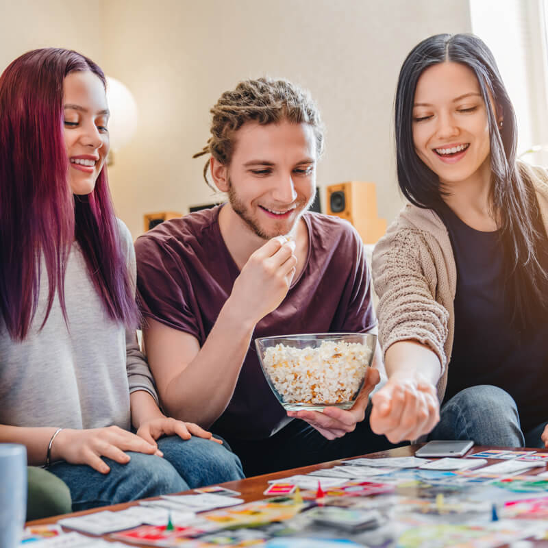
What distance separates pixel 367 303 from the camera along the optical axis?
64.5 inches

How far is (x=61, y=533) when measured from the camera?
0.67 metres

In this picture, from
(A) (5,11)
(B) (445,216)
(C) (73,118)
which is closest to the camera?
(C) (73,118)

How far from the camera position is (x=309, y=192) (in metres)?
1.48

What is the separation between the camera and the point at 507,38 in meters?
2.77

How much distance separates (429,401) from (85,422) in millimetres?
648

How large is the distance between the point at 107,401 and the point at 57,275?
0.80 feet

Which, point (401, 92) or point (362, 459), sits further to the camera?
point (401, 92)

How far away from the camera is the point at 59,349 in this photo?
3.88 feet

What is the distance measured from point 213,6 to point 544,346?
2969mm

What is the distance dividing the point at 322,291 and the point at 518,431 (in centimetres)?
54

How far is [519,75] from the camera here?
2781 mm

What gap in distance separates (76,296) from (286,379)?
17.3 inches

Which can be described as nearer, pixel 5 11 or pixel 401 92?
pixel 401 92

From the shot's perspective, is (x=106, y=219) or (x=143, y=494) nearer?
(x=143, y=494)

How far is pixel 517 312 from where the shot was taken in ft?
4.63

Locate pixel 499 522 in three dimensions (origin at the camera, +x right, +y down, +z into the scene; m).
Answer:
(0.21, 0.24, 0.65)

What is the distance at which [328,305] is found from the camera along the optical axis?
61.1 inches

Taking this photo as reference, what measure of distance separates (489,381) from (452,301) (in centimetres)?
18

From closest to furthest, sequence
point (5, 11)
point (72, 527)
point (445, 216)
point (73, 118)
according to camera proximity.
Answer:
point (72, 527) → point (73, 118) → point (445, 216) → point (5, 11)

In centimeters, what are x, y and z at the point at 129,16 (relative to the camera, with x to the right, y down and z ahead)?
(-88, -157, 420)

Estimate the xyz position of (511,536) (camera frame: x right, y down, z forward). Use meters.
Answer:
(0.21, 0.23, 0.61)

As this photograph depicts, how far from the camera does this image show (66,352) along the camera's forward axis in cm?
119
